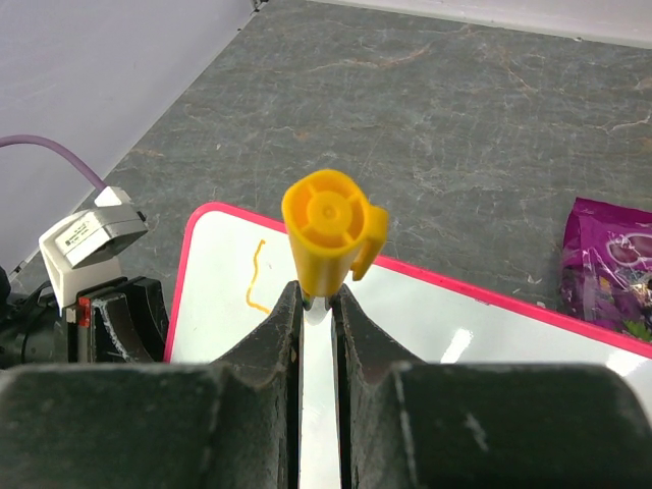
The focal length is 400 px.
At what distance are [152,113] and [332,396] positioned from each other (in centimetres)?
62.9

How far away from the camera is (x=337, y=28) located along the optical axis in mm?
630

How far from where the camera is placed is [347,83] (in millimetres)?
564

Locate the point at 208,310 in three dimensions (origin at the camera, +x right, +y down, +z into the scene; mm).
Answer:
(-79, 44, 270)

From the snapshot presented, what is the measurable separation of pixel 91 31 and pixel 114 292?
0.505m

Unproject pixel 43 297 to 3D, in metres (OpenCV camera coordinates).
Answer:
(-0.206, 0.039, 0.288)

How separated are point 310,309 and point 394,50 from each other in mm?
541

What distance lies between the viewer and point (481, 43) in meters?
0.533

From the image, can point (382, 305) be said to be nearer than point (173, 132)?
Yes

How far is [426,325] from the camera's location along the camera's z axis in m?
0.203

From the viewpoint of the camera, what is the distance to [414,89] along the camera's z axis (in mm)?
525

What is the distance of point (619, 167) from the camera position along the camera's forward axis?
401 millimetres

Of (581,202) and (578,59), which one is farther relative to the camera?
(578,59)

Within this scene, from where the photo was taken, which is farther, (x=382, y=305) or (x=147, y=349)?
(x=147, y=349)

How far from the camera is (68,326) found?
255mm

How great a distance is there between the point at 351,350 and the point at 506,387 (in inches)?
2.18

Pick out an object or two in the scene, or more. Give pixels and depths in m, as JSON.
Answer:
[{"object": "purple plastic packet", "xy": [609, 267], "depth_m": 0.299}, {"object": "chunky yellow-orange plastic marker", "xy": [326, 232], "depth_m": 0.064}]

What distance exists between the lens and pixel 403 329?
0.679 feet
